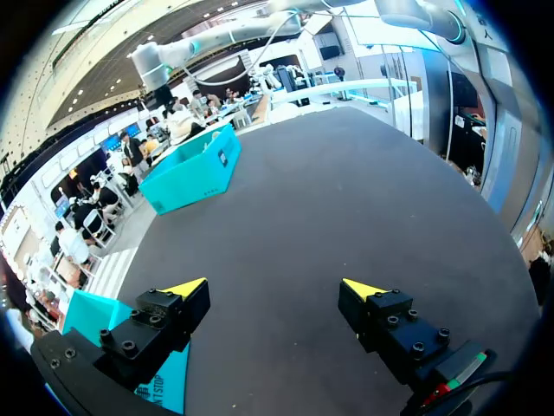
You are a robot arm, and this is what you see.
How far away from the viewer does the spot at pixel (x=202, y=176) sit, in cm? approx. 49.6 centimetres
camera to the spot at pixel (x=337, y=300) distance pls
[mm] approx. 217 millimetres
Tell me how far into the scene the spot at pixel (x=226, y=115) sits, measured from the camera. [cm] approx. 301.2 centimetres
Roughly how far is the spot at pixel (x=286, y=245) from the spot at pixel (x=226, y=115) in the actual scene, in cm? approx. 340.9 centimetres
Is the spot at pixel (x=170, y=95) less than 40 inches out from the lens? yes
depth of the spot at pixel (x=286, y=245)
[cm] approx. 31.8 centimetres
